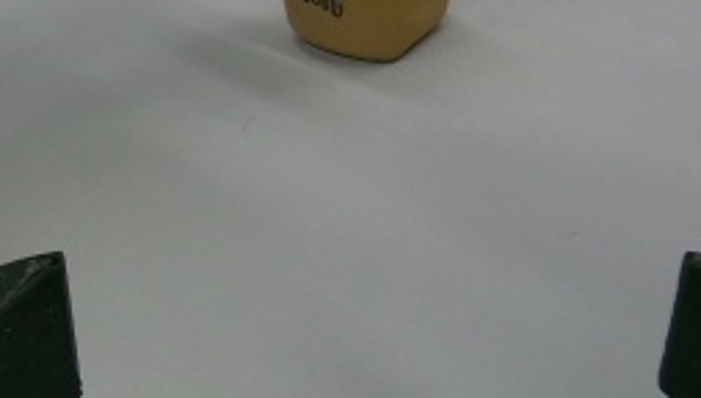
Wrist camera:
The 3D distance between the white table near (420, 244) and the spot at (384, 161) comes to 0.048 m.
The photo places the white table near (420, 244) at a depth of 0.209 m.
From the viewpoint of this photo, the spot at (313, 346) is 0.183 m away.
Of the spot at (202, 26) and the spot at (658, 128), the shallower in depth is the spot at (658, 128).
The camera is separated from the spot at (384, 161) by 0.245 m.
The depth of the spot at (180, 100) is 0.298 m.
